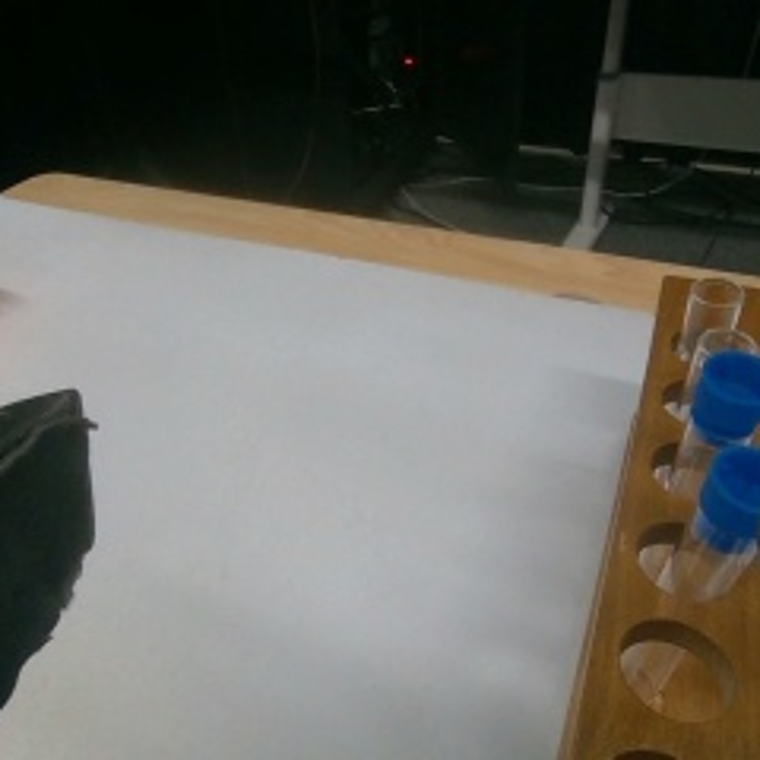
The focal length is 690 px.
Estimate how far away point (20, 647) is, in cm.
7.2
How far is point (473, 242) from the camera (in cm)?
51.1
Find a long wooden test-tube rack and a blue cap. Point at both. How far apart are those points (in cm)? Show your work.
Long wooden test-tube rack: pixel (729, 710), depth ≈ 13.4 cm
Blue cap: pixel (739, 387), depth ≈ 15.4 cm
Difference across the image ≈ 6.5 cm
Depth difference = 15.4 - 13.4 = 2.0 cm
Straight-line distance = √(difference across the image² + depth difference²) = √(6.5² + 2.0²) = 6.8 cm
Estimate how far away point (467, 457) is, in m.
0.31
